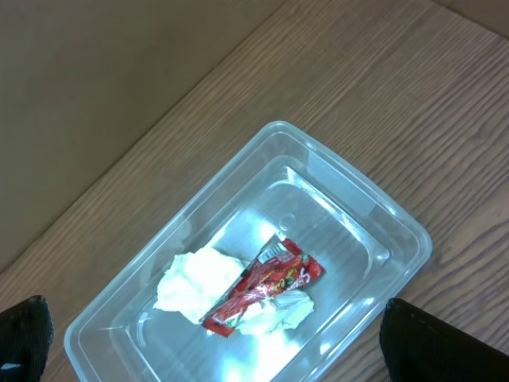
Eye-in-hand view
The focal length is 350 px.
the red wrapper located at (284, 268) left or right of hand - Right.
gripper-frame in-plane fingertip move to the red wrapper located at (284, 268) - Right 7.2 cm, down 15.6 cm.
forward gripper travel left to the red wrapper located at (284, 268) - 22.4 cm.
